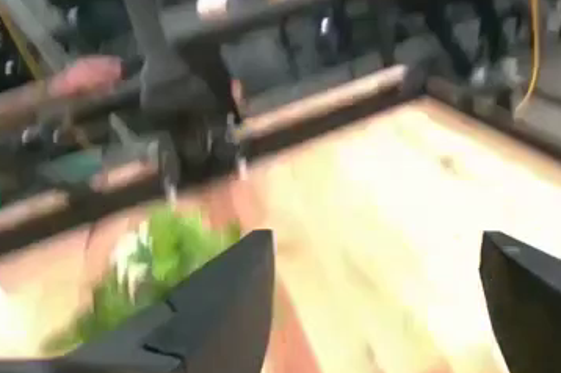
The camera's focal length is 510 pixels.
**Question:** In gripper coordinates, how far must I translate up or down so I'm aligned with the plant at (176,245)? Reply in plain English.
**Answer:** The up/down move of the end effector in its own frame that lines it up with the plant at (176,245) is 3.6 inches down.

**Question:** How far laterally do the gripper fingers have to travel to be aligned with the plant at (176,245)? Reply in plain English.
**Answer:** Taken left-right from the claw, the plant is located 4.1 inches left.

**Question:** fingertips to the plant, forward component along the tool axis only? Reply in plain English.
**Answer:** Ignoring sideways offset, the plant is ahead of the fingertips along the gripper's pointing direction by 6.4 inches.

